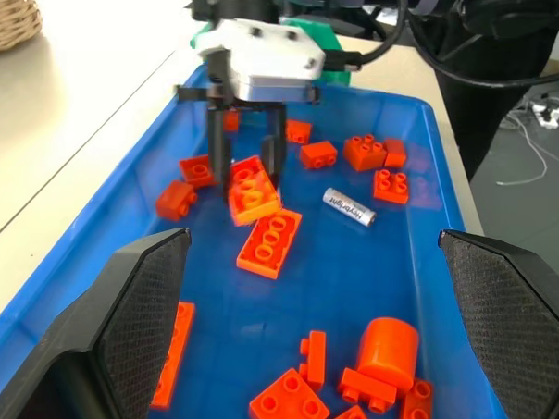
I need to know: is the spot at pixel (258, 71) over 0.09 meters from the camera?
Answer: yes
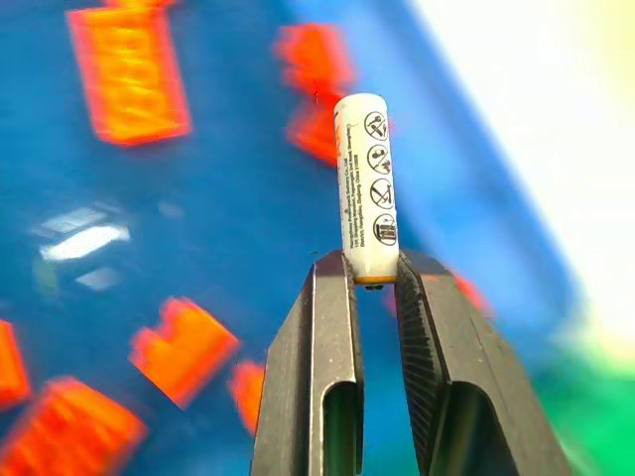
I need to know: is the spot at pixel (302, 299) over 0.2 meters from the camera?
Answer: no
